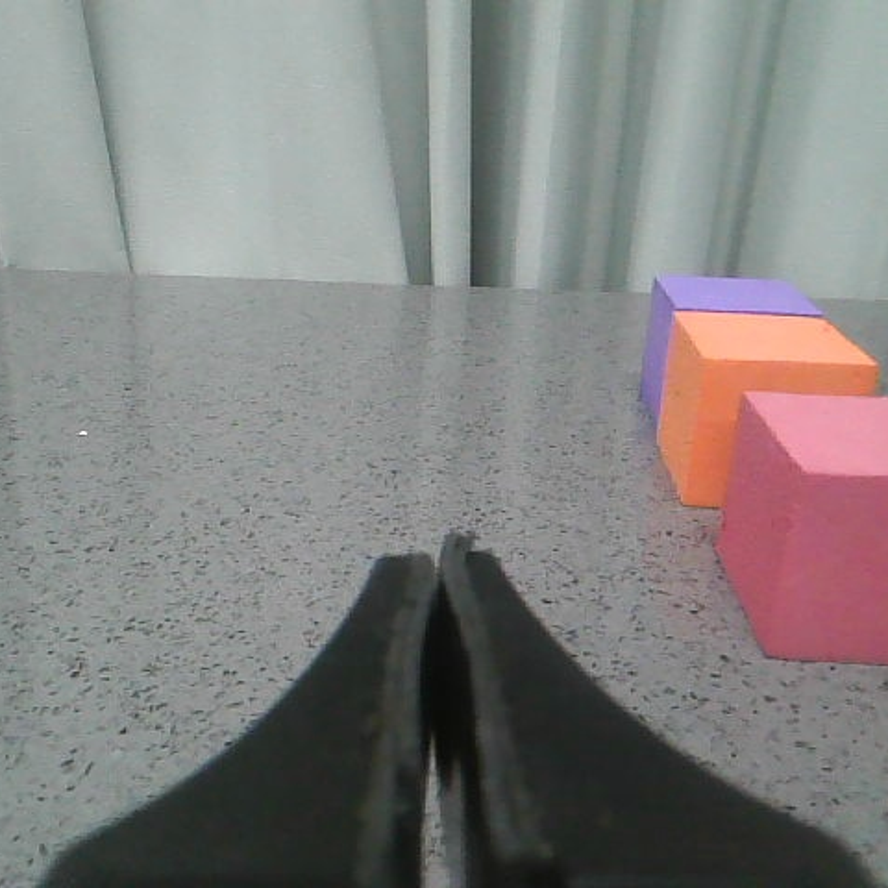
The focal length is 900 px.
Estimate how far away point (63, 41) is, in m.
0.581
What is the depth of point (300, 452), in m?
0.376
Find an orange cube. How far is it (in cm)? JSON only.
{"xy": [724, 356], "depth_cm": 32.5}
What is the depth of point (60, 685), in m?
0.239
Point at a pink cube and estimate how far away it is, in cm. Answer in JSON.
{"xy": [872, 517], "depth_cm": 23.9}
